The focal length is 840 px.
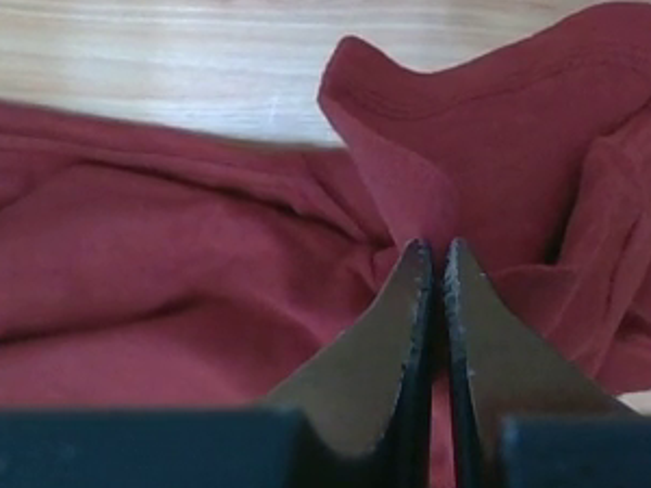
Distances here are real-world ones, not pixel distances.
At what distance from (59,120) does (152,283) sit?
71mm

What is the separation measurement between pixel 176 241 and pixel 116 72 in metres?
0.067

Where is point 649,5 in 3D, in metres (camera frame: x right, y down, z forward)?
(0.096, -0.071, 0.234)

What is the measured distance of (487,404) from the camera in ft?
0.260

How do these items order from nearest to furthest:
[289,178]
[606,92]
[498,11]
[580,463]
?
[580,463], [606,92], [498,11], [289,178]

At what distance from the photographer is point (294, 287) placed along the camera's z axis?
29.3 centimetres

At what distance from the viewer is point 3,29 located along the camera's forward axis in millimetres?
318

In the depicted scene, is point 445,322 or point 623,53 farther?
point 623,53

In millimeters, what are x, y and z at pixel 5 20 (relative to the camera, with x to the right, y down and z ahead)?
(-116, -82, 317)

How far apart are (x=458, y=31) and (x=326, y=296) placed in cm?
10.0

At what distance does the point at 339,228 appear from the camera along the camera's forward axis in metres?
0.299

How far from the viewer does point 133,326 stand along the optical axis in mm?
302

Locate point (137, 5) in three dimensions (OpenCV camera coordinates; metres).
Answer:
(-0.066, -0.085, 0.302)

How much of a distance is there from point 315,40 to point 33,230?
120mm

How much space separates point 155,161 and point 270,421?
285 mm

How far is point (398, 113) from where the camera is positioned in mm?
212

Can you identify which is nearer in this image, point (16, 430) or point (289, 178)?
point (16, 430)

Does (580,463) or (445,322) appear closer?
(580,463)

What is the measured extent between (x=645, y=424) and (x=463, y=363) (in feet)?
0.190

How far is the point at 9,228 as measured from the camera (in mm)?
317

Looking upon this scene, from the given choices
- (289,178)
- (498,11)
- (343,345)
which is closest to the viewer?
(343,345)

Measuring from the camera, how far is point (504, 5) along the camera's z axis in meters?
0.268

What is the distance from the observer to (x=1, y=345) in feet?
1.049
